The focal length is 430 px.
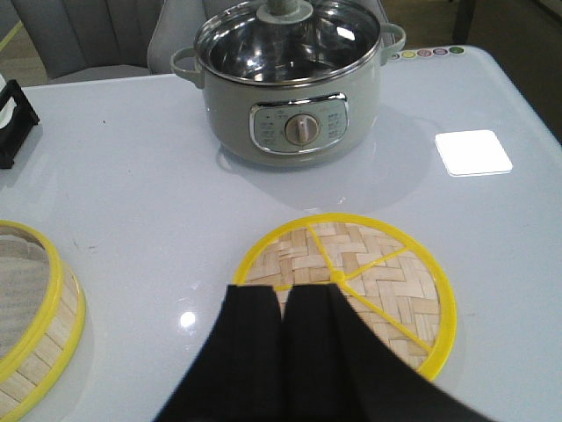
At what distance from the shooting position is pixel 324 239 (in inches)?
18.44

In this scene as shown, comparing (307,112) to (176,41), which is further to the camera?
(176,41)

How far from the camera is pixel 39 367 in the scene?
1.278 ft

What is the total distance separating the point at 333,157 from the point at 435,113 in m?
0.18

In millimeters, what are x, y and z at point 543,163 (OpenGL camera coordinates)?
(344, 48, -565)

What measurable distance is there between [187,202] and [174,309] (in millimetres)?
156

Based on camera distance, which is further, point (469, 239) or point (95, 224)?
point (95, 224)

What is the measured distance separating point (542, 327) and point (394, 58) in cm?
52.2

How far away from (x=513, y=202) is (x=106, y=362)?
19.10 inches

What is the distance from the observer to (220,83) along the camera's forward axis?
1.681 ft

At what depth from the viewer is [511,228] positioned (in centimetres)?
49.8

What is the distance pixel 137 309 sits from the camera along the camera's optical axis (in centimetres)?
46.1

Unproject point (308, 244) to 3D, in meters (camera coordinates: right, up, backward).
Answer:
(0.033, -0.047, -0.464)

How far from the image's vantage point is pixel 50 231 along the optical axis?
1.800ft

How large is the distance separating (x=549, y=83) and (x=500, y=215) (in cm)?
89.0

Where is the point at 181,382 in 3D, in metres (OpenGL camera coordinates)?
(-0.017, -0.032, -0.076)

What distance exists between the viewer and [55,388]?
16.11 inches

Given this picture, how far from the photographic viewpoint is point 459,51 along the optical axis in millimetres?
776

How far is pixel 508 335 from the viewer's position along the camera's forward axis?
41.2 cm

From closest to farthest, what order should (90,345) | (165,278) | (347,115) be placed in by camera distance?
1. (90,345)
2. (165,278)
3. (347,115)

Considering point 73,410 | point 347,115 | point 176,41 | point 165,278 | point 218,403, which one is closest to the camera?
point 218,403

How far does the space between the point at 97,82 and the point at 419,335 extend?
0.70 m

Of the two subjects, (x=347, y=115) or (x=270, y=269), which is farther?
(x=347, y=115)
